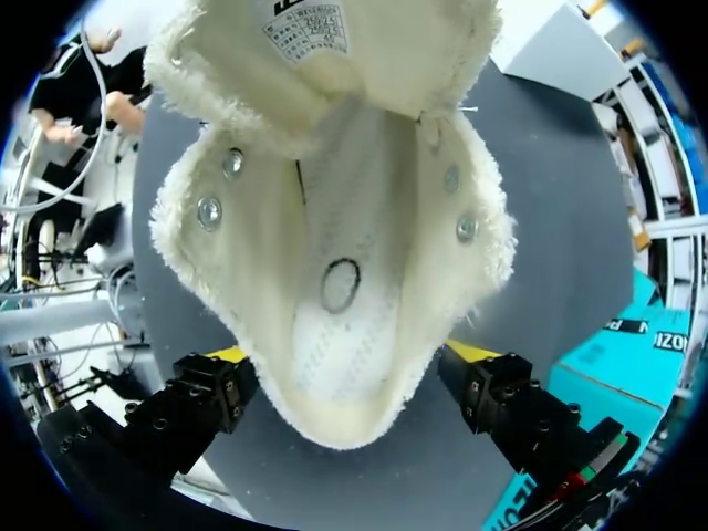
<question>Guess how far pixel (240, 328) is from the lens. Roughly is fine.</question>
<answer>8 centimeters.</answer>
<question>From where the camera stands, is pixel (297, 299) or pixel (450, 191) closer?</question>
<answer>Pixel (450, 191).</answer>
<question>When you look at this picture and think about how far things are from the camera, which would you say is nearer, pixel (298, 371) or pixel (258, 284)?</question>
<answer>Pixel (258, 284).</answer>
<question>I need to know if pixel (424, 423) is closer than 30 centimeters to the camera. Yes or no?</question>
<answer>Yes.</answer>
<question>what depth is pixel (360, 447) at
Roughly is fine.</question>
<answer>15 centimeters.</answer>
